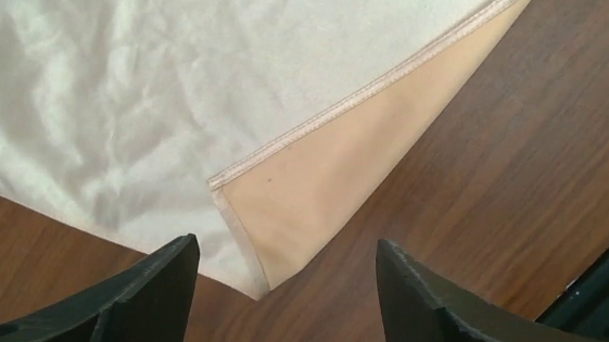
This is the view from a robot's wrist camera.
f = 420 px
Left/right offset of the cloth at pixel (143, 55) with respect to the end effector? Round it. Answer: left 0.10 m
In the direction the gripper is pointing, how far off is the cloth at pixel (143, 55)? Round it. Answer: 0.17 m
